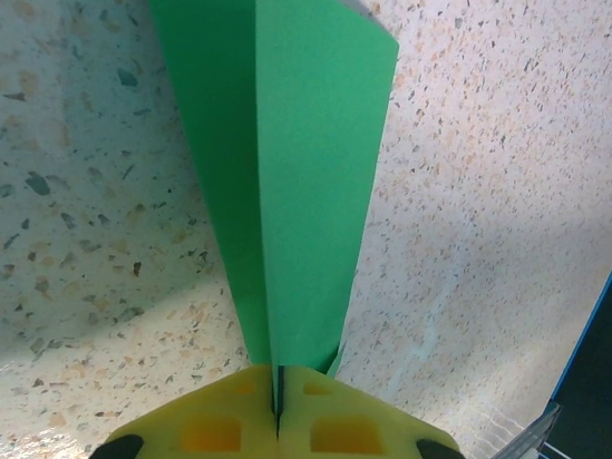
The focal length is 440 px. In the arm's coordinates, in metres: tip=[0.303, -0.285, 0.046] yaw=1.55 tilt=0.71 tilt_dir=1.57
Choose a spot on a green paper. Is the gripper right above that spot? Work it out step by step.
Green paper: pixel (307, 185)
Spot straight below the gripper: (194, 311)
Gap right in the image ≈ 0.034 m
Gap up in the image ≈ 0.030 m
Image right, in the arm's axes = (cos(yaw), sin(yaw)) = (cos(1.55), sin(1.55)) = (0.021, 1.000)
Image up, in the arm's axes = (-sin(yaw), cos(yaw)) = (-1.000, 0.021)
Move = gap right * image right + gap up * image up = 0.034 * (0.021, 1.000) + 0.030 * (-1.000, 0.021) = (-0.029, 0.035) m
Goal = tip + move = (0.303, -0.285) + (-0.029, 0.035) = (0.274, -0.250) m
Distance to move = sqrt((-0.029)^2 + 0.035^2) = 0.045 m
Lined up (within 0.02 m)? 0.045 >= 0.02, so no
